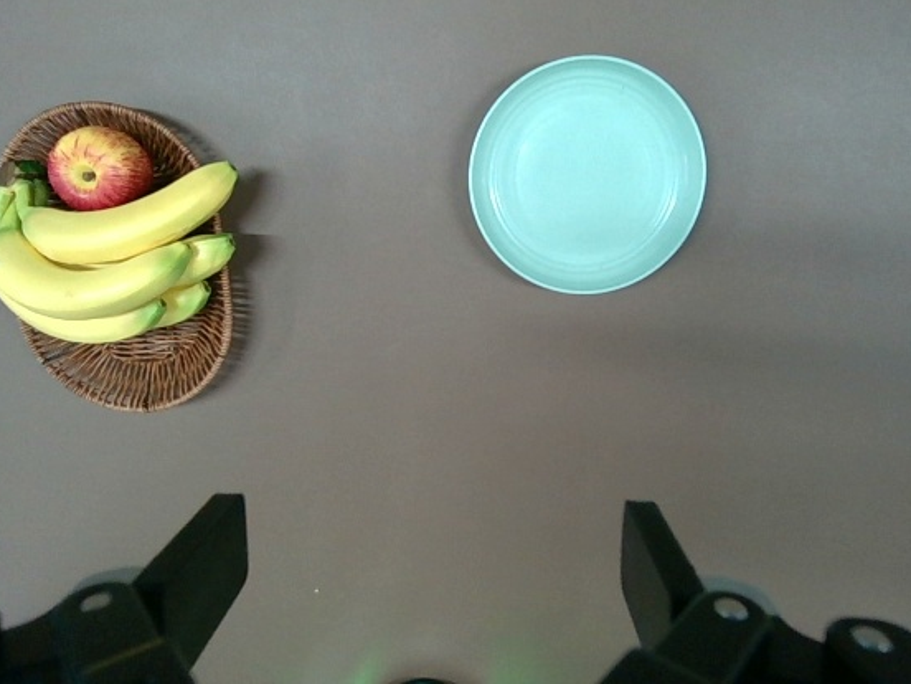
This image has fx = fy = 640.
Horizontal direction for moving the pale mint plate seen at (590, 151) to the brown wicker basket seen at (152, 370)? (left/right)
Left.
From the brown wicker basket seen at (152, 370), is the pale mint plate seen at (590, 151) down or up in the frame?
Up.
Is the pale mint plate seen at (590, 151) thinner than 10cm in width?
No.
